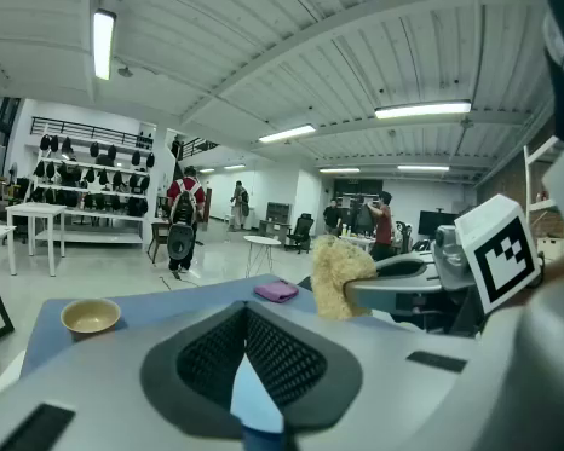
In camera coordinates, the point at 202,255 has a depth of 3.14 metres.
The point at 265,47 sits 1.48 metres from the camera.
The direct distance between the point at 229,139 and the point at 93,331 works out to 4.53 metres.
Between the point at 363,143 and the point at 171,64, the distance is 3.92 metres.
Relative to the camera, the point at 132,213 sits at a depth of 2.43 metres.
